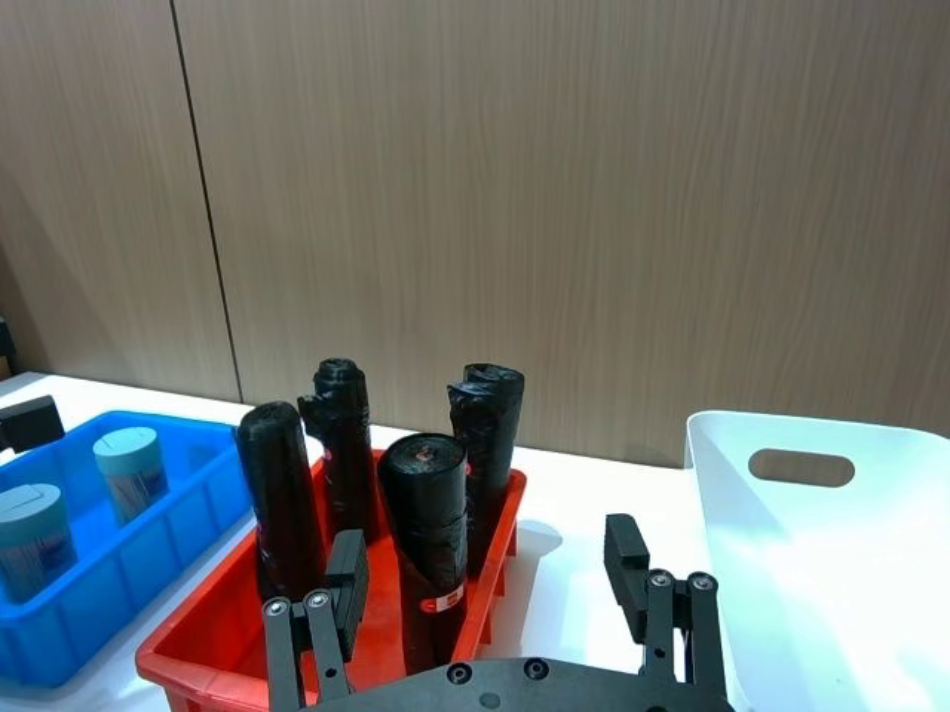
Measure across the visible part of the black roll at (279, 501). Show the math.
Actual span ≈ 3.6 cm
Edge pixels: (255, 505), (312, 497)
Apparent span = √((312 − 255)² + (505 − 497)²) = 58 px
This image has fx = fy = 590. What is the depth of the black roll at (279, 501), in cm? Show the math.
Depth = focal length × actual span / apparent span = 590 × 3.6 / 58 = 36.6 cm
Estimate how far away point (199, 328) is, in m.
0.747
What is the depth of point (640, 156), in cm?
52.1
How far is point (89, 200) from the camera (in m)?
0.728
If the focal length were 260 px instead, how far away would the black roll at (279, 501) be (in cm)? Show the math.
Depth = focal length × actual span / apparent span = 260 × 3.6 / 58 = 16.1 cm
